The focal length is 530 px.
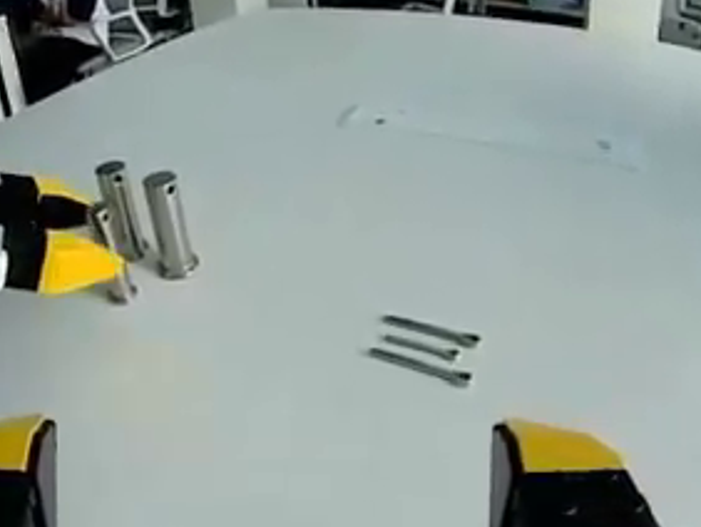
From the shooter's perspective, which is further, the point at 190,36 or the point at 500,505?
the point at 190,36

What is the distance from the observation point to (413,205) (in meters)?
0.377

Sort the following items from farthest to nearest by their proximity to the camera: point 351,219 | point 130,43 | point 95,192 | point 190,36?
point 130,43, point 190,36, point 95,192, point 351,219

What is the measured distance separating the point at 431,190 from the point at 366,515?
25.9 centimetres

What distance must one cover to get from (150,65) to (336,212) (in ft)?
1.708

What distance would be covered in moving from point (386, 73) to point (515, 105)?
0.178 metres

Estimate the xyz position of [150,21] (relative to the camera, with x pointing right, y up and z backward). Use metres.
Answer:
(-1.443, 1.794, -3.390)

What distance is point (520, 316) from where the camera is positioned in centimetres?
28.2

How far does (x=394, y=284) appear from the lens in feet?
1.004

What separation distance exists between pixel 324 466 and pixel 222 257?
164 mm

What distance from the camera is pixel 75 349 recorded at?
10.10 inches

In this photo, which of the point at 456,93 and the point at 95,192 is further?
the point at 456,93

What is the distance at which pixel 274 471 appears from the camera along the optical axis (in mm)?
208

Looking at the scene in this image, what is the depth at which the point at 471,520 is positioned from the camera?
0.619 ft

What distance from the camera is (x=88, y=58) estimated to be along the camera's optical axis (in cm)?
214.9

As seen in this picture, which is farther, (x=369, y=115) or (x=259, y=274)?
(x=369, y=115)

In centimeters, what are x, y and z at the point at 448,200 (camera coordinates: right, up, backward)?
(7.3, 4.5, -38.1)

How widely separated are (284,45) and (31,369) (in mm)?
665

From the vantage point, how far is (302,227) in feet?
1.164

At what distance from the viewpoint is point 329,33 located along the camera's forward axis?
83.5 centimetres

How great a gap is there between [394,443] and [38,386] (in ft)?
0.584

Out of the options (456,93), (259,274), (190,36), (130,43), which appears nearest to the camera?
(259,274)

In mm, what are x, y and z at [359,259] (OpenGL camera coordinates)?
(6, 2, -325)
